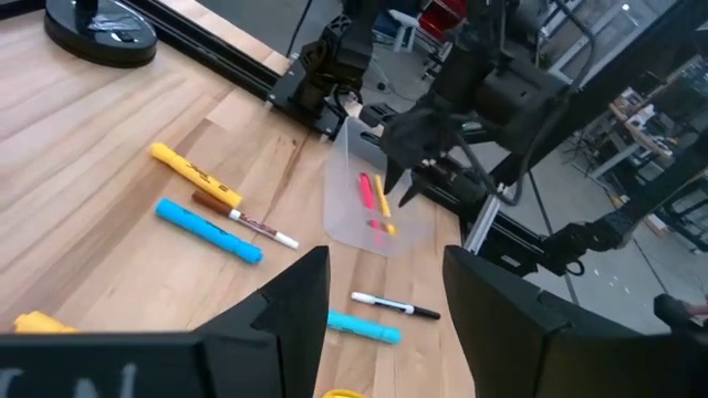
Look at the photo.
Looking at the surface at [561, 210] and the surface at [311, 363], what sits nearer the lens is the surface at [311, 363].
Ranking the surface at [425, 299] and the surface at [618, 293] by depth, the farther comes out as the surface at [618, 293].
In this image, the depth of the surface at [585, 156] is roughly 4.69 m.
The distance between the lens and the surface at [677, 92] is 4.09 m.
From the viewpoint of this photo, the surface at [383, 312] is 0.46 m away.
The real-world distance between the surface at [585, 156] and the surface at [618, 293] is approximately 2.33 m.
